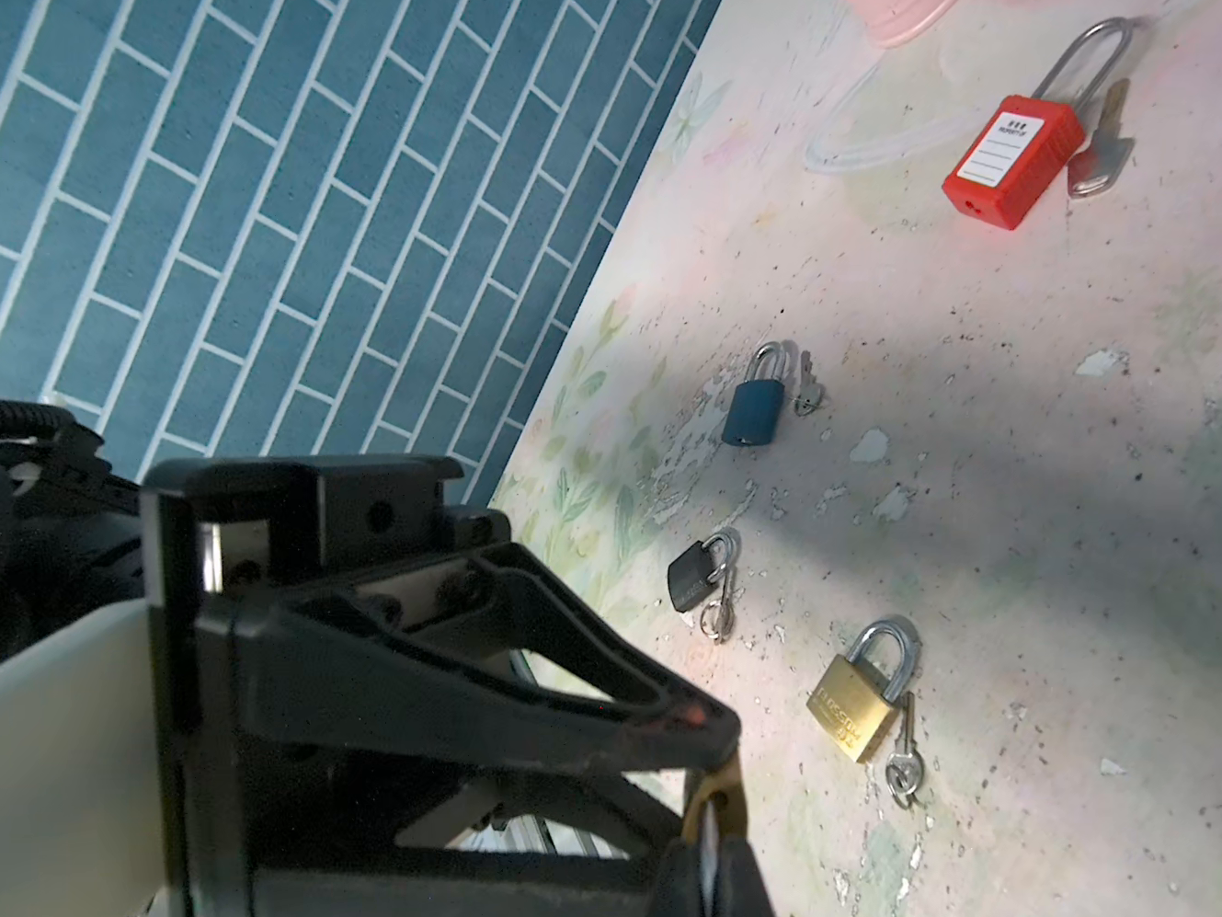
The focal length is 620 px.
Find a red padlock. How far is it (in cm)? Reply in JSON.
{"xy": [1032, 137], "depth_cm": 27.0}
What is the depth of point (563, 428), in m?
0.613
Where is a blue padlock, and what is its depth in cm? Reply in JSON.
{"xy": [756, 406], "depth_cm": 36.9}
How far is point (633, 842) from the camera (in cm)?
12.3
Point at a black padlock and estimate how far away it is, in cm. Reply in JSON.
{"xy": [695, 570], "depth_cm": 36.3}
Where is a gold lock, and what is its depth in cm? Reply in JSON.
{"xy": [854, 701], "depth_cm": 25.8}
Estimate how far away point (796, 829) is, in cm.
27.0
